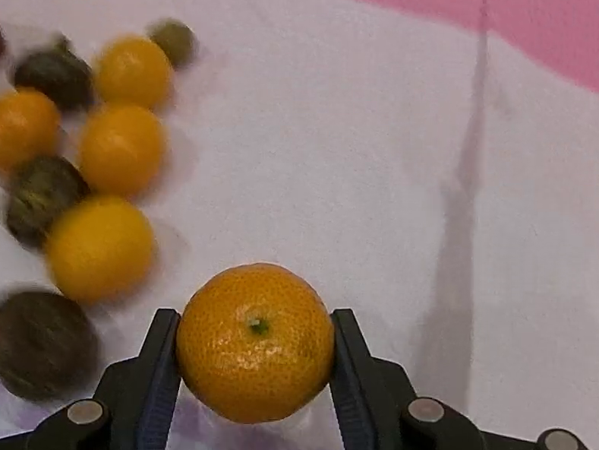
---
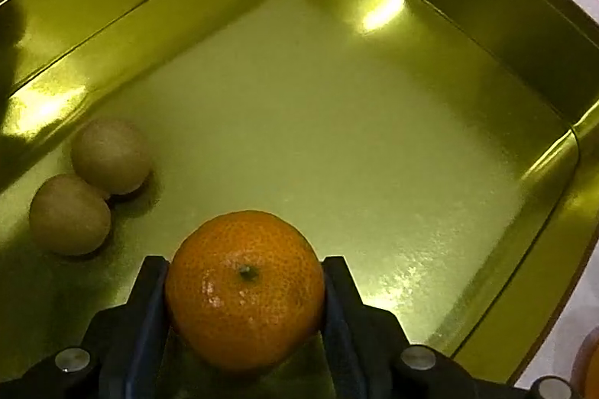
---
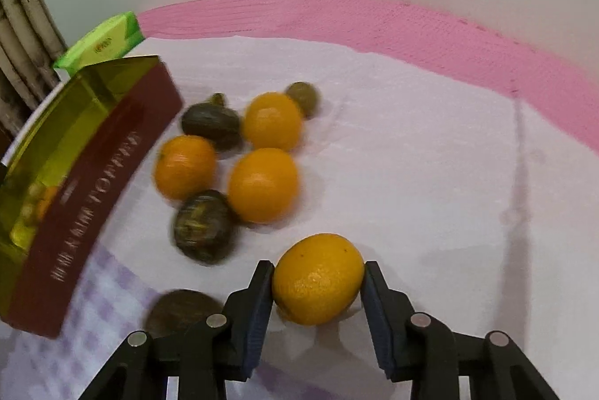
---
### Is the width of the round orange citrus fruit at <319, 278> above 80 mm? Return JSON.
{"result": false}

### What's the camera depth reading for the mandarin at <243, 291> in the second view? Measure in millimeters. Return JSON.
{"result_mm": 98}

